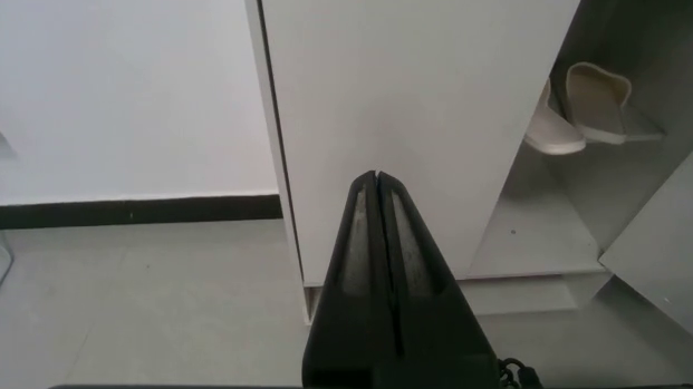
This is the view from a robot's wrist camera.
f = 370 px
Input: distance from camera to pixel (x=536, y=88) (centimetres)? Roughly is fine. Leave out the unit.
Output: 37
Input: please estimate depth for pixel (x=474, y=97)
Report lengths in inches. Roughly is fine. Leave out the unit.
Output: 15
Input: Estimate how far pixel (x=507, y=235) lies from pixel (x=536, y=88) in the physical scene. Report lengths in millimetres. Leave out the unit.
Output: 394
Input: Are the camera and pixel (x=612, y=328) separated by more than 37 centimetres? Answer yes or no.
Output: Yes
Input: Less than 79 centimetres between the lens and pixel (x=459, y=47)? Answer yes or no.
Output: Yes
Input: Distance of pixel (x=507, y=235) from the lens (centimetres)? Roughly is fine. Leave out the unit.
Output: 69
